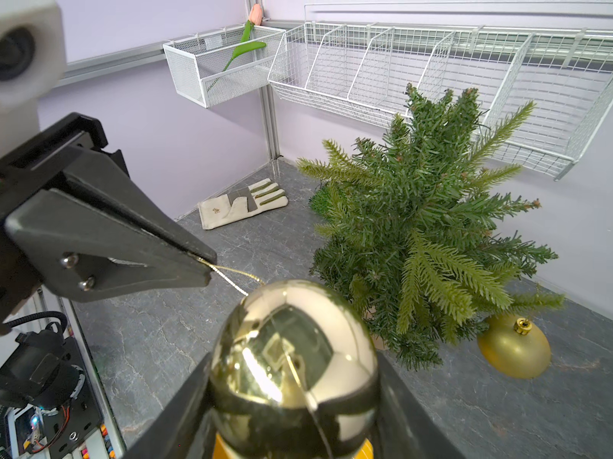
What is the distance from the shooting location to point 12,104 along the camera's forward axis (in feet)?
0.233

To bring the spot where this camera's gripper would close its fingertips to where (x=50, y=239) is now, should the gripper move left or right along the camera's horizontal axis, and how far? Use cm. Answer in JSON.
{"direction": "left", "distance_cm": 9.2}

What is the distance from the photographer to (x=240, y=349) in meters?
0.071

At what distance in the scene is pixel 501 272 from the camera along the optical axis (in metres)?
0.272

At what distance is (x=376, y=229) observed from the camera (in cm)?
28.3

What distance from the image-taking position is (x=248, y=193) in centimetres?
80.4

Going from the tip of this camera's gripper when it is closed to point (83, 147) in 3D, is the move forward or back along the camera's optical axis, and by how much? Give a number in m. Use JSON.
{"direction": "forward", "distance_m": 0.023}

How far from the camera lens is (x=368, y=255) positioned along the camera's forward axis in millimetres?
303

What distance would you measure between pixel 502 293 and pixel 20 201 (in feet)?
1.010

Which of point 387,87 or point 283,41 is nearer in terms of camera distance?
point 387,87

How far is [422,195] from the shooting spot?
27.5 centimetres

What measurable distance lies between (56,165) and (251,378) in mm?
119

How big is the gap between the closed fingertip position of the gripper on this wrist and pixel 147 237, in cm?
7.9

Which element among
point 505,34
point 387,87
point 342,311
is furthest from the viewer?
point 387,87

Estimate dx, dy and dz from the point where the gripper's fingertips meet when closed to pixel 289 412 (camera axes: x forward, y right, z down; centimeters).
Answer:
(-3.3, 0.2, -0.7)

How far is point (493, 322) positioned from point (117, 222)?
33.4cm

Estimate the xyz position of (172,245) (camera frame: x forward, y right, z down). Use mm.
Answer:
(114, -62, 7)

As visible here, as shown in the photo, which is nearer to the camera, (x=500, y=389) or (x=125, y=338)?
(x=500, y=389)

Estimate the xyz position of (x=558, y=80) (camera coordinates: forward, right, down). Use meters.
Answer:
(0.404, 0.373, -0.209)

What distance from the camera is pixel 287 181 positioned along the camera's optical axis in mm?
853

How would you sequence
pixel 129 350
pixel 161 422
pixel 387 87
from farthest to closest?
pixel 387 87, pixel 129 350, pixel 161 422

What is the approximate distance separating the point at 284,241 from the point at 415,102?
0.469m

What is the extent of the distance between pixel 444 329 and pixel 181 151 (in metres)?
0.723

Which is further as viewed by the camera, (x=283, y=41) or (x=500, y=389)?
(x=283, y=41)

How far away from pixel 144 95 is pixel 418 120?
2.082 ft

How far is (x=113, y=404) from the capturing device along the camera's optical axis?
1.396ft

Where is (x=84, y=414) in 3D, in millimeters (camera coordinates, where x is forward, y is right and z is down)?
(411, -369, 286)
